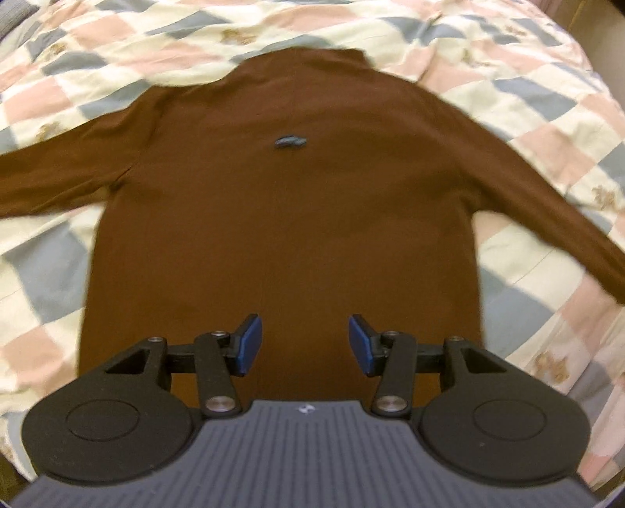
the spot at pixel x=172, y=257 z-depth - 26.0 centimetres
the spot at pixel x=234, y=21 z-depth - 41.9 centimetres
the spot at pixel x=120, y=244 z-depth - 26.2 centimetres
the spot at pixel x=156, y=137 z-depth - 31.1 centimetres
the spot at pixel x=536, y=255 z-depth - 26.5 centimetres
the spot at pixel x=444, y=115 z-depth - 31.2 centimetres
